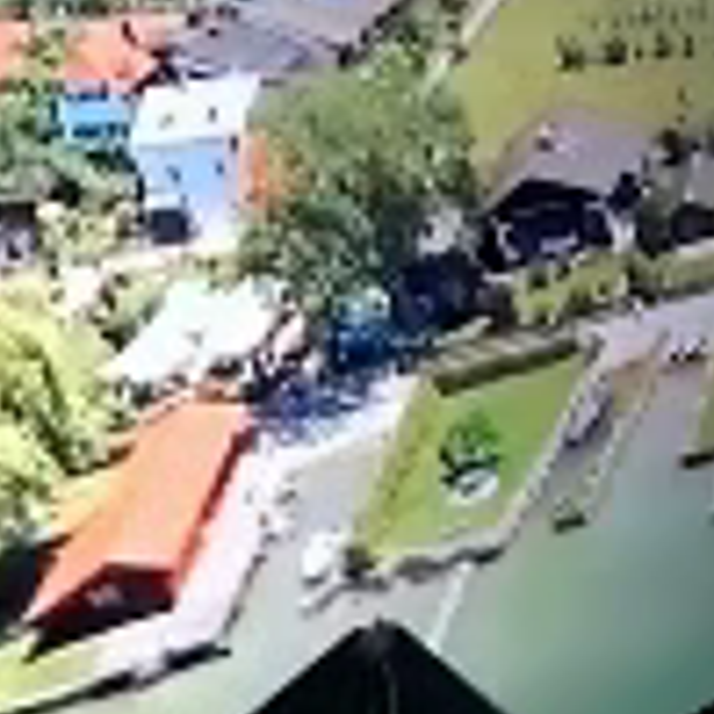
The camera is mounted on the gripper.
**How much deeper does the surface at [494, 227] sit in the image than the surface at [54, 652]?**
My estimate is 10.7 cm.

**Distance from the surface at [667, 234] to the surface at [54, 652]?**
27.1 cm

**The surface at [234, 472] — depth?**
52.2 cm.

